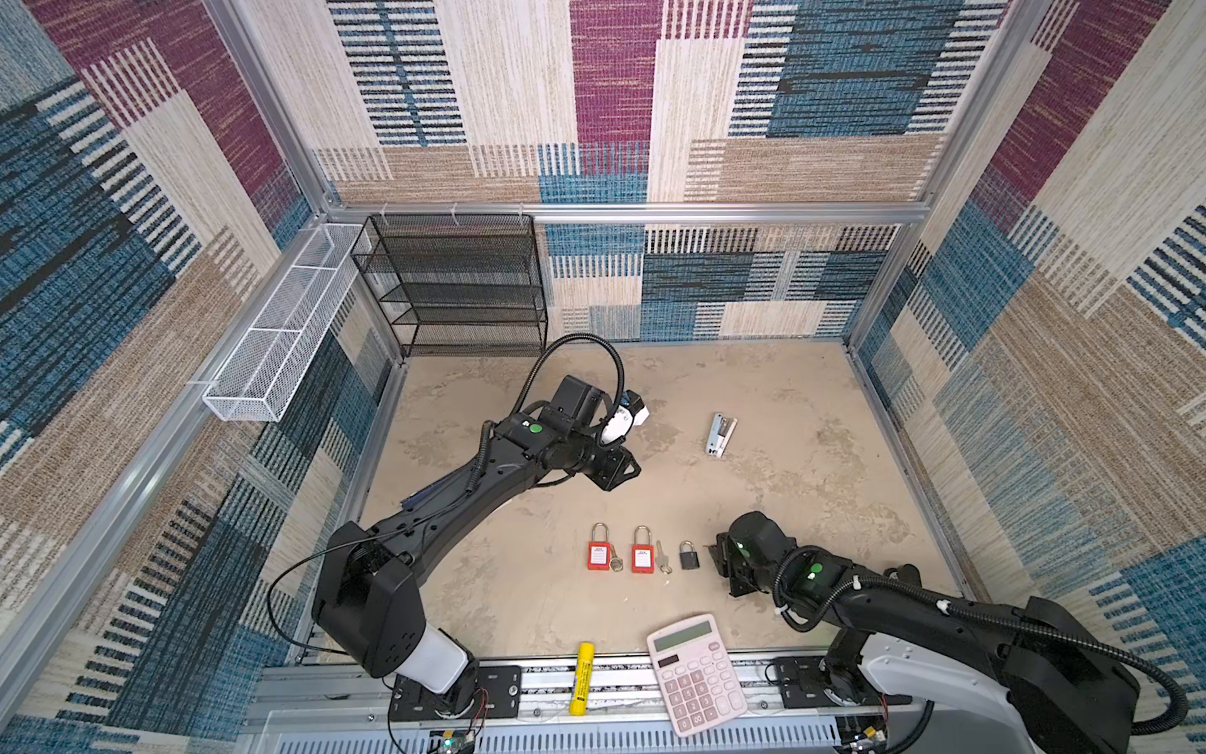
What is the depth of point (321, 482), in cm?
93.2
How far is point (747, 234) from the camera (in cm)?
105.3
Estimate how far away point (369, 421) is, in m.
1.131
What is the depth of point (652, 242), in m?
1.063
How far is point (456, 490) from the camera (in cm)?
49.9
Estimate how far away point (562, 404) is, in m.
0.638
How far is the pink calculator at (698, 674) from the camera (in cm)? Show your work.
True size ~ 11.2 cm
Endpoints: (665, 685), (732, 663)
Size in the image = sqrt((732 - 665)**2 + (685 - 663)**2) = 71 px
Focal length ~ 480 px
Depth = focal length * true size / size in the image = 480 * 11.2 / 71 = 75.7 cm
